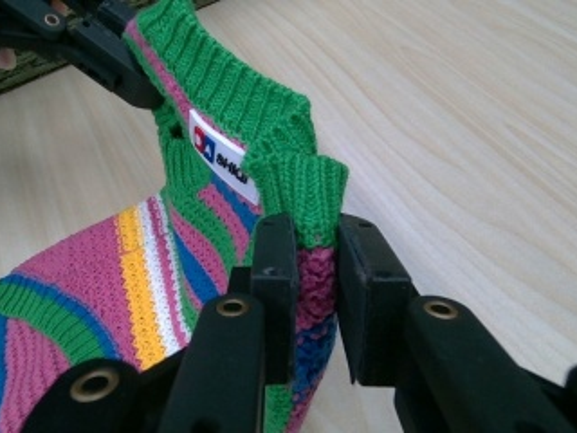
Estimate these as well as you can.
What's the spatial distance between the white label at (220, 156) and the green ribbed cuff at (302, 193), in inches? Somewhere around 1.5 inches.
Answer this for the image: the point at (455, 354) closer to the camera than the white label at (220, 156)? yes
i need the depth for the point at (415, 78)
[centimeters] 28.2 centimeters, roughly.
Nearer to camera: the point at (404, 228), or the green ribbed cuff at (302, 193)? The green ribbed cuff at (302, 193) is in front.
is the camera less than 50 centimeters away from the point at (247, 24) yes
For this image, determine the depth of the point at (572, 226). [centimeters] The camera is 21.8 centimeters from the point at (572, 226).
